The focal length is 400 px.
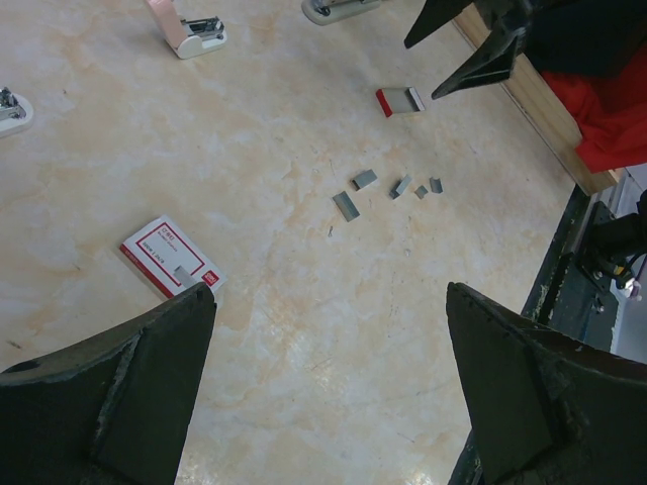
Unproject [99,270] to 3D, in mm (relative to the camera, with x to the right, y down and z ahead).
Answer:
(-156, 18, 267)

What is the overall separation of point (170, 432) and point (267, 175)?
0.924ft

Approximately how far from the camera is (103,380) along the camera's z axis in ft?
0.255

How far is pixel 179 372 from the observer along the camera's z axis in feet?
0.378

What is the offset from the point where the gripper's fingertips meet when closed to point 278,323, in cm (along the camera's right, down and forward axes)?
(-4.2, 4.6, 17.1)

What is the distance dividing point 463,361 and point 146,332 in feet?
0.316

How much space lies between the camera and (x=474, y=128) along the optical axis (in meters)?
0.585

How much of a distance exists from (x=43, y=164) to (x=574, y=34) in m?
0.715

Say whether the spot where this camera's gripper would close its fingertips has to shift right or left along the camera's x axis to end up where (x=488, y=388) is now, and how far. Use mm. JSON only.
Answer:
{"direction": "right", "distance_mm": 44}

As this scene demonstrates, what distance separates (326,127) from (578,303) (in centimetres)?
43.6

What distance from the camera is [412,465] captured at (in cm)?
33.8

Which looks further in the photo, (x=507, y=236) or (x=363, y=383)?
(x=507, y=236)

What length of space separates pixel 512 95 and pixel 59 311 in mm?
723

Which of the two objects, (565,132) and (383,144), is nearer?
(383,144)

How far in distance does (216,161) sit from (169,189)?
51 mm

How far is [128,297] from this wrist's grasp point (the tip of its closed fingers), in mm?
185

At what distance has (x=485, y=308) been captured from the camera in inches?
4.47

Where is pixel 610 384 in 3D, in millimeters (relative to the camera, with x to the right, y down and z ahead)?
(44, 22, 61)

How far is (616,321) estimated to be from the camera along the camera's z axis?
23.24 inches

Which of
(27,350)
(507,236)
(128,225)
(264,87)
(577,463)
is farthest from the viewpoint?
(507,236)

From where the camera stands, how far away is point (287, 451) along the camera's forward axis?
289mm

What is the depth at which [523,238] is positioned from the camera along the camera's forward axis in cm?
54.9

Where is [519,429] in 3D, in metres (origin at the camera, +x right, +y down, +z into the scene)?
(0.044, 0.043, 0.091)

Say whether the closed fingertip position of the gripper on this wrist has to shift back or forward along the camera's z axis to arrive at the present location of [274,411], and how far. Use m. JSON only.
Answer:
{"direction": "forward", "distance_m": 0.145}

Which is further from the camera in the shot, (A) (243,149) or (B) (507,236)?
(B) (507,236)

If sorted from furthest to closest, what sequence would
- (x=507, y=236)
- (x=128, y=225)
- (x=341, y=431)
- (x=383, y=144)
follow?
(x=507, y=236) > (x=383, y=144) > (x=341, y=431) > (x=128, y=225)

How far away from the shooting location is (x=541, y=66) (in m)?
0.647
